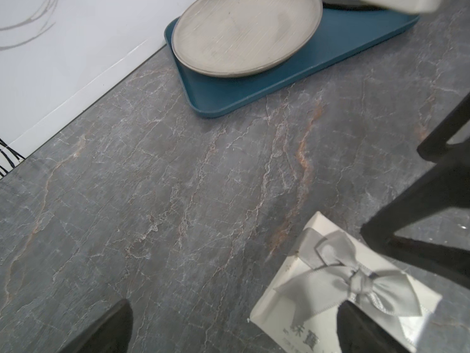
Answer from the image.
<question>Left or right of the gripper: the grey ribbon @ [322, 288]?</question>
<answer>Right.</answer>
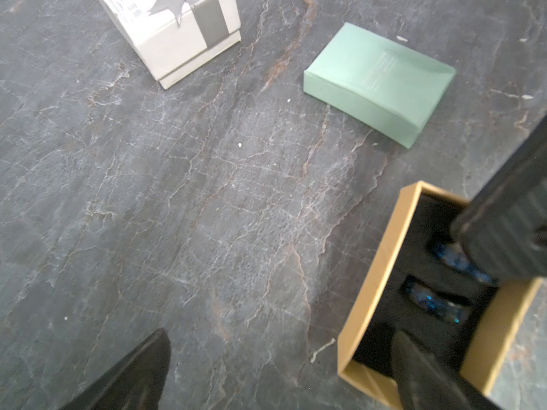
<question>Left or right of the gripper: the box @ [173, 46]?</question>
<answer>Left.</answer>
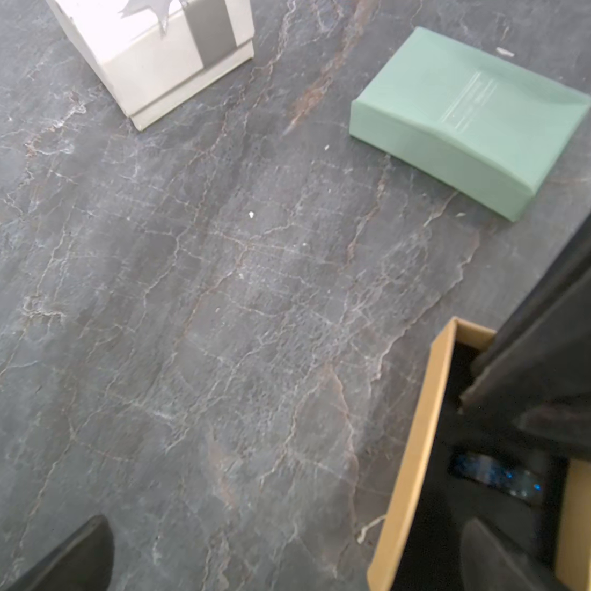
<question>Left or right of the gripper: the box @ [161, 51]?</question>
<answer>Left.</answer>
